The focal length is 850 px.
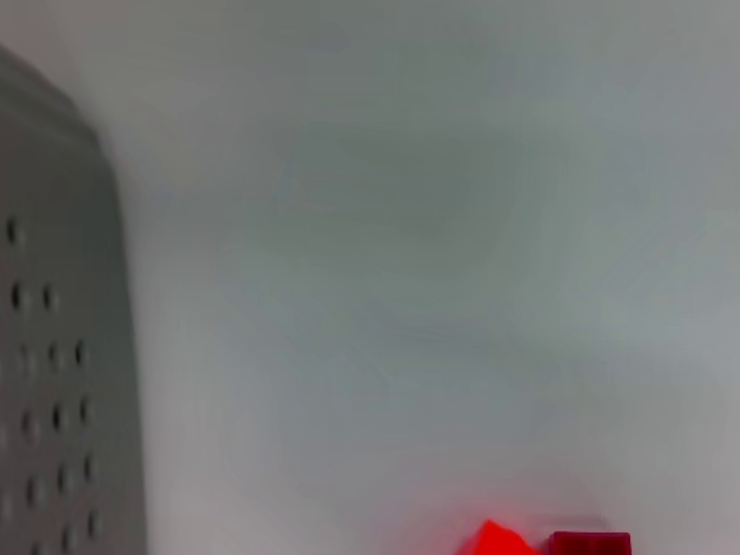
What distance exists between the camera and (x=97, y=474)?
16.4cm

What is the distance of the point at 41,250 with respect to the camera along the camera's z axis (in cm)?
15.0

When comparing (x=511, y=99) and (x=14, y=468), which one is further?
(x=511, y=99)

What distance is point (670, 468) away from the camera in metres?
0.19

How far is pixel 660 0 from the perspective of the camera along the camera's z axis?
0.616 ft

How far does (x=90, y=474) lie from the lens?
0.529 feet

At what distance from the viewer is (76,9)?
20.1 cm

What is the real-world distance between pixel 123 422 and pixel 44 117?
0.06m

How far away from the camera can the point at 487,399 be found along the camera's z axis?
190mm

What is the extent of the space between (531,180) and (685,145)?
0.03m

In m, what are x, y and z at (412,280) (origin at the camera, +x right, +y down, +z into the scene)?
(0.010, 0.001, 0.192)

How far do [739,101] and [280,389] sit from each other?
0.12m

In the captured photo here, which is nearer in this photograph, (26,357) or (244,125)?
(26,357)

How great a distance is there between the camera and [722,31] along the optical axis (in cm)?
18.6

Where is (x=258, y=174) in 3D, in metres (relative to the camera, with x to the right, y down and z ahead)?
(-0.025, -0.023, 0.196)

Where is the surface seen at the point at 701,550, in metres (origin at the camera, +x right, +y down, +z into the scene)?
(0.072, 0.059, 0.186)

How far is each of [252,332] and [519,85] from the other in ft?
0.27

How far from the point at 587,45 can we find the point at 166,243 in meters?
0.10

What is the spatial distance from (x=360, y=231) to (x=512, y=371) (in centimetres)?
4.6

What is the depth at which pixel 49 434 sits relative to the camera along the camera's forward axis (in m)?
0.15
